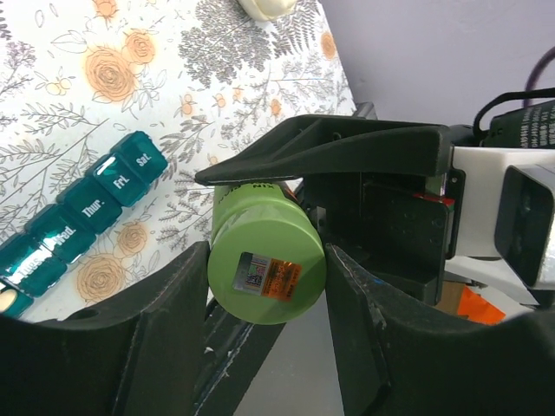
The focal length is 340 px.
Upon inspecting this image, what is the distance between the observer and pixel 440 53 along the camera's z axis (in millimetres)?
520

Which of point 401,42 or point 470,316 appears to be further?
point 470,316

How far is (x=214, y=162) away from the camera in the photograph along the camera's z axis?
369mm

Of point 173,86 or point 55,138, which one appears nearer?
point 55,138

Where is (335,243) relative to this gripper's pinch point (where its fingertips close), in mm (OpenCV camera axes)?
(42, 3, 67)

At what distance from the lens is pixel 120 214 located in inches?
10.67

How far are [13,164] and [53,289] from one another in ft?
0.32

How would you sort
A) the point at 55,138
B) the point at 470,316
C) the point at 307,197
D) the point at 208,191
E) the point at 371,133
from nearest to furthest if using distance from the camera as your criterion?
the point at 371,133 < the point at 307,197 < the point at 55,138 < the point at 208,191 < the point at 470,316

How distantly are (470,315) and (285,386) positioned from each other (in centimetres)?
199.3

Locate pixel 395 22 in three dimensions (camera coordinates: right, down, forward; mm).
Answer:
(192, -291, 519)

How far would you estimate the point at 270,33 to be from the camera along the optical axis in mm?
431

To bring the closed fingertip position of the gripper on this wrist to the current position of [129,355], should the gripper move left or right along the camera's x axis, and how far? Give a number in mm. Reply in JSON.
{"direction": "left", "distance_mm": 26}

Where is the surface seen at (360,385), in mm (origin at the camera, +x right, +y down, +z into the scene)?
(23, 45, 87)

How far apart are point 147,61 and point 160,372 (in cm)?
29.7

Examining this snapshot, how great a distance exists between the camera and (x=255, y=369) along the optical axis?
0.43m

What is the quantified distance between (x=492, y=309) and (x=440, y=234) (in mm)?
2311

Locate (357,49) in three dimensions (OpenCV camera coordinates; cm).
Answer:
(14.8, -27.5, 57.5)

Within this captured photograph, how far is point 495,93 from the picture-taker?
0.52 metres

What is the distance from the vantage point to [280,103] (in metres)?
0.45

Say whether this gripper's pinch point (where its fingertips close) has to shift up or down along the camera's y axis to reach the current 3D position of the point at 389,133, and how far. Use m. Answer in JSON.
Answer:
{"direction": "up", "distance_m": 0.053}

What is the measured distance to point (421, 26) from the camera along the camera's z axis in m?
0.51

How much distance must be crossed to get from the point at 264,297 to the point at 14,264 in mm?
181

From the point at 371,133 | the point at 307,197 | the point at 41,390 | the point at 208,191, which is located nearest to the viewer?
the point at 41,390

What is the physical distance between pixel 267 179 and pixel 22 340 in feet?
0.45

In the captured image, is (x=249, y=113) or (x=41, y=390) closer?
(x=41, y=390)

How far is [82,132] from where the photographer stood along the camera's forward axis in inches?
10.56

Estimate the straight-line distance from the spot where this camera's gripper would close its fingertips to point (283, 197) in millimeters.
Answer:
26
